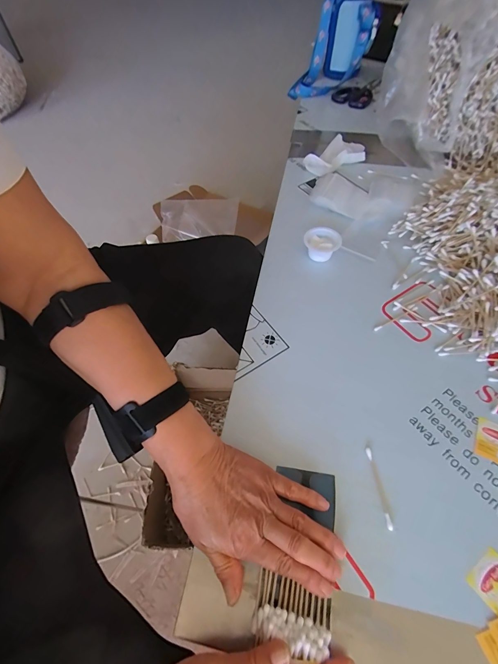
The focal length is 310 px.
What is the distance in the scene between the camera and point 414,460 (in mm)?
318

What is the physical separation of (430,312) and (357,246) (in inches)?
5.82

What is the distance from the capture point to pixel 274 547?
0.862ft

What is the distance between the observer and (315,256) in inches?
18.00

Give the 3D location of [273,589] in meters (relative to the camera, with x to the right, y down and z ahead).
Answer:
(0.021, 0.221, 0.262)

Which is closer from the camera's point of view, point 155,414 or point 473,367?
point 155,414

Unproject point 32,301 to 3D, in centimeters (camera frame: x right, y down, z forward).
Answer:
(-17.4, -2.5, 24.5)

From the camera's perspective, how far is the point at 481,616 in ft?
0.825

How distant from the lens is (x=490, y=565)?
10.57 inches

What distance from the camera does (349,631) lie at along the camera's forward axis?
24.9 centimetres

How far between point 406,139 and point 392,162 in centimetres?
5.0

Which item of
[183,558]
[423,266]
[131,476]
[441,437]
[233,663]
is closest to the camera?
[233,663]

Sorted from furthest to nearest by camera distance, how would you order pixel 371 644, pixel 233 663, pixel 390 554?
pixel 390 554 → pixel 371 644 → pixel 233 663

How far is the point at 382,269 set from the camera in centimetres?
45.3

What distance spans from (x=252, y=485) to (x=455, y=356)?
11.30 inches

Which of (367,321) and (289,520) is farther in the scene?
(367,321)

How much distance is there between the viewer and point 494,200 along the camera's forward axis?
16.56 inches

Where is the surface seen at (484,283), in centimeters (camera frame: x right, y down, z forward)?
(29.3, -6.1, 38.3)

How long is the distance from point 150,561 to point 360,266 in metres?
0.715

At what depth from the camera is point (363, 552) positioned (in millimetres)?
279

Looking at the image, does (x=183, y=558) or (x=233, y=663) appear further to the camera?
(x=183, y=558)

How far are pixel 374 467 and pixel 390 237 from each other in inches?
13.82

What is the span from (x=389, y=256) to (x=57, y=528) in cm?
52.5
